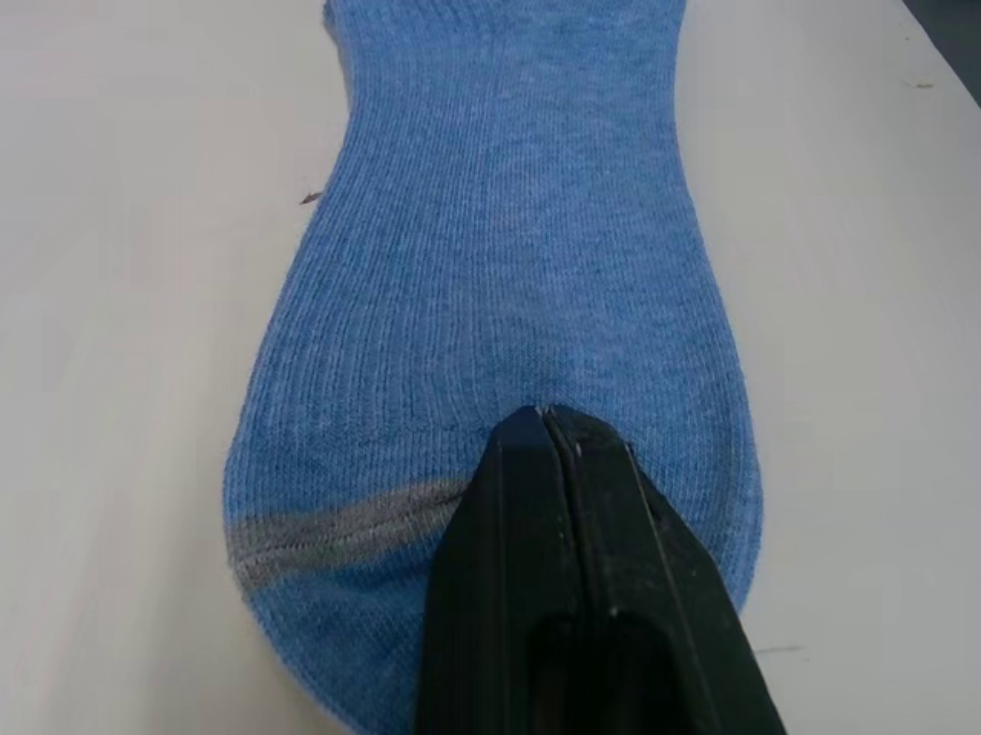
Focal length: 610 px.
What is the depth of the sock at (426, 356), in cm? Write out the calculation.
Physical size ≈ 8.5 cm
Edge pixels: (250, 385), (723, 310)
Apparent size = sqrt((723 - 250)^2 + (385 - 310)^2) = 479 px
Depth = focal length * physical size / apparent size = 610 * 8.5 / 479 = 10.8 cm
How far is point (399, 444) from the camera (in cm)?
9.3
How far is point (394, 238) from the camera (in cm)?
11.6
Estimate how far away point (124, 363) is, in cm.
12.7
